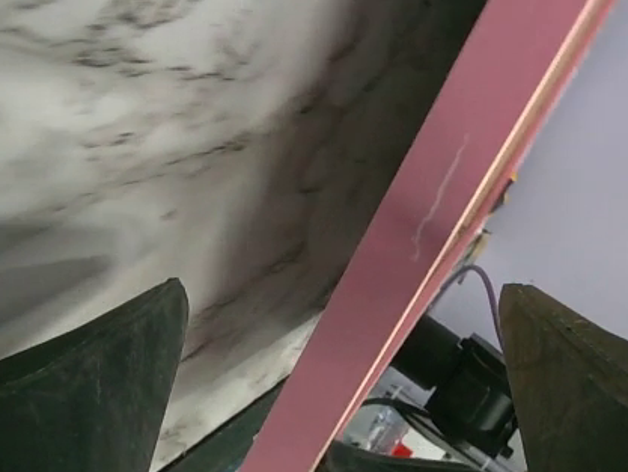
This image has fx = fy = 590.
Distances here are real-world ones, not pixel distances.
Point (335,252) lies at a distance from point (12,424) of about 9.1 inches.
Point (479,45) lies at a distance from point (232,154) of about 2.9 inches.
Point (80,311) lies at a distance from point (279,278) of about 4.4 inches.
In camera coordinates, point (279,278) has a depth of 10.2 inches.
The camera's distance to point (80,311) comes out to 6.1 inches.
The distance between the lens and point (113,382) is 4.4 inches.
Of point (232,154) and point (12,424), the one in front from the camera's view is point (12,424).
